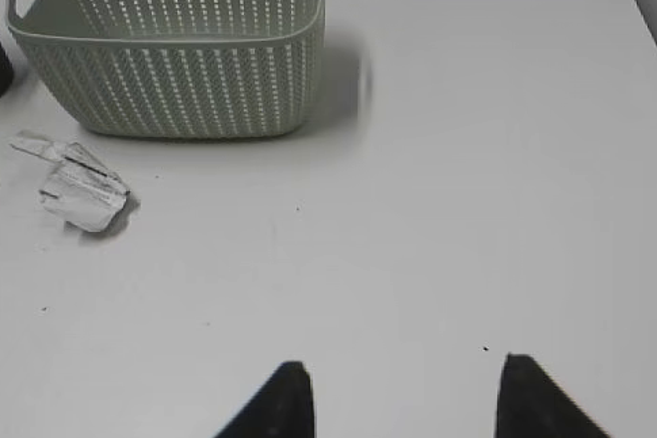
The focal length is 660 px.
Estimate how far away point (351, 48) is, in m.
0.58
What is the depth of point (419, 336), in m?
0.39
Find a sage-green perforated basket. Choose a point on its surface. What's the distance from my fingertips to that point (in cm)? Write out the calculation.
Where the fingertips would meet: at (409, 411), depth ≈ 12.1 cm
Sage-green perforated basket: at (168, 53), depth ≈ 42.2 cm
Ahead = object depth − fingertip depth = 42.2 − 12.1 = 30.1 cm
Right of the fingertips ≈ -15.5 cm
Down from the fingertips ≈ -16.3 cm
Straight-line distance = √(ahead² + right² + down²) = √(30.1² + (-15.5)² + (-16.3)²) = 37.6 cm
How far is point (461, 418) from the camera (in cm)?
36.2
